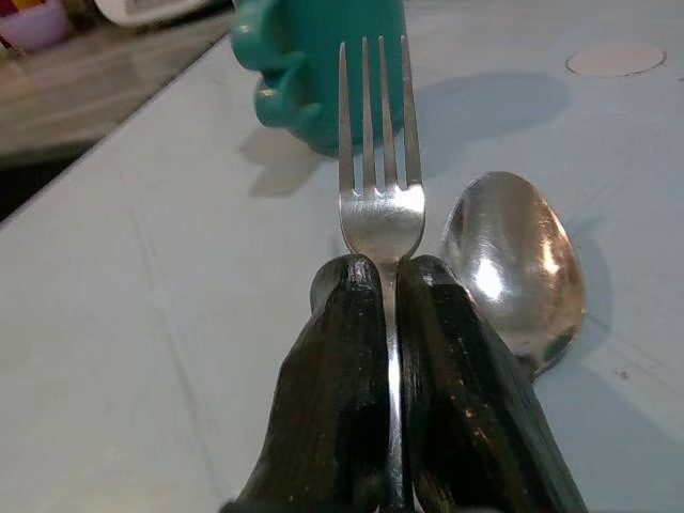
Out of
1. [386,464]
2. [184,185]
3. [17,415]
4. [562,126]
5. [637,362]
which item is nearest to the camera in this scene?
[386,464]

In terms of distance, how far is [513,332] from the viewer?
0.359 ft

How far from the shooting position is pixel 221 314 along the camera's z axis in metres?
0.153

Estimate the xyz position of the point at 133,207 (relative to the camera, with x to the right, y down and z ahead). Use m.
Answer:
(-0.113, -0.023, 0.235)

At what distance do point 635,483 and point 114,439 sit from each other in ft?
0.426

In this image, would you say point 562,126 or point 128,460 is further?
point 562,126

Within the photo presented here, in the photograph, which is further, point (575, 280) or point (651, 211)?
point (651, 211)

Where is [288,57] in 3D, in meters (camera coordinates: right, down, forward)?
(-0.021, -0.075, 0.167)

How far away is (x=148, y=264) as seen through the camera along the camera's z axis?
188 millimetres

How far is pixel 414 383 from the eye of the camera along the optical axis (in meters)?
0.068

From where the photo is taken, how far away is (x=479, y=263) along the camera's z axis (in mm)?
117

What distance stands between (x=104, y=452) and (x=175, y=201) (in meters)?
0.136

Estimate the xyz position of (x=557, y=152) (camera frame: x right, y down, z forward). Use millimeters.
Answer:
(89, -41, 179)

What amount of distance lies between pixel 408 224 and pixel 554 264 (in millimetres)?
41

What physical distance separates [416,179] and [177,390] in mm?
95

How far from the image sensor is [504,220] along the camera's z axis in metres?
0.117

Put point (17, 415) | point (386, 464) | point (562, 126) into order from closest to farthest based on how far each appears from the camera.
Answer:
point (386, 464)
point (17, 415)
point (562, 126)

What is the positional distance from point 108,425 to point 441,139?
0.177m

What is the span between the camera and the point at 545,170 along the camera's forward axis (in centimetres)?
17.1

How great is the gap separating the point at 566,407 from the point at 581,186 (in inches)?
3.58

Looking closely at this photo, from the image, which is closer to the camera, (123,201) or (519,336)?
(519,336)

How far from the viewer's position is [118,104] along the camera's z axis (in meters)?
0.403

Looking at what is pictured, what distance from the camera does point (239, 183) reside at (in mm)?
225
